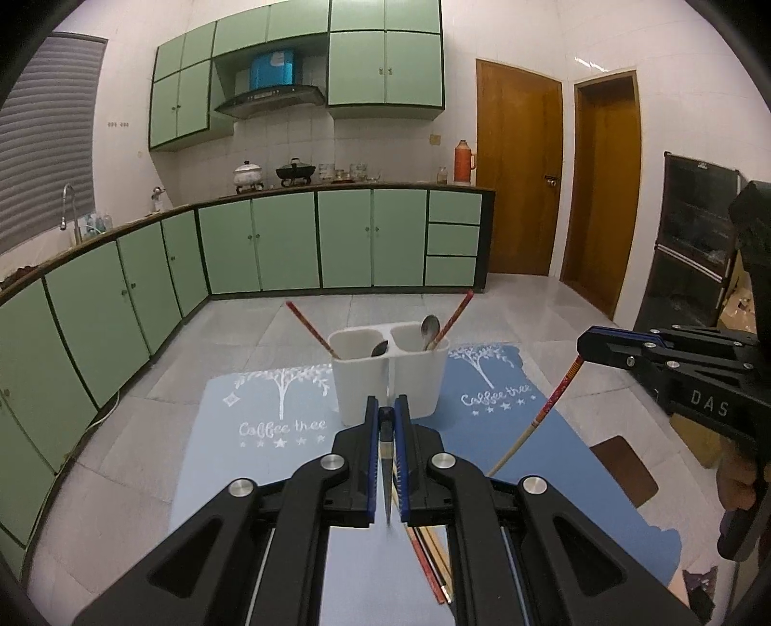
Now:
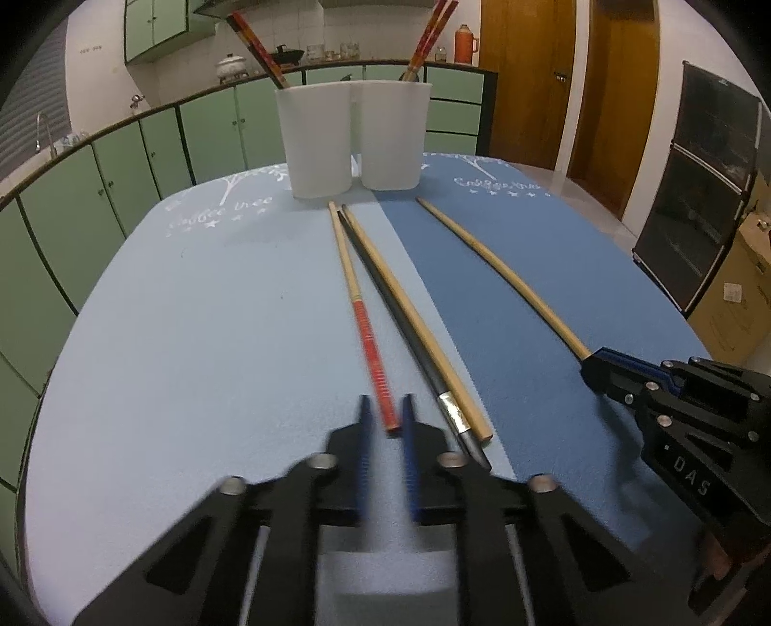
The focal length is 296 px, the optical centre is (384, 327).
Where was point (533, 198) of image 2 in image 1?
[522, 407]
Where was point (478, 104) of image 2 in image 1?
[477, 225]
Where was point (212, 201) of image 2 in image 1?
[270, 406]
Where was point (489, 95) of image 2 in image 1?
[487, 215]
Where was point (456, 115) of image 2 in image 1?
[456, 238]
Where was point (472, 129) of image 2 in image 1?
[471, 250]
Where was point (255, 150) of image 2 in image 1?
[269, 268]
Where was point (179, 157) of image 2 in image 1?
[197, 264]
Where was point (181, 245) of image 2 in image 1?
[261, 463]
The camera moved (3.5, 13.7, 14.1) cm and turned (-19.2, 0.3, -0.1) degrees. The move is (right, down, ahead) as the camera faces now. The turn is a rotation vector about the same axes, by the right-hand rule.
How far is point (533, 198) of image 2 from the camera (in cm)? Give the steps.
Match in image 1: (522, 407)
Lens distortion: too large to triangulate
Depth by eye ~ 30.2 cm
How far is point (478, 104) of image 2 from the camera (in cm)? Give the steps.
Match in image 1: (477, 225)
Lens distortion: too large to triangulate
Depth by eye ~ 140.8 cm
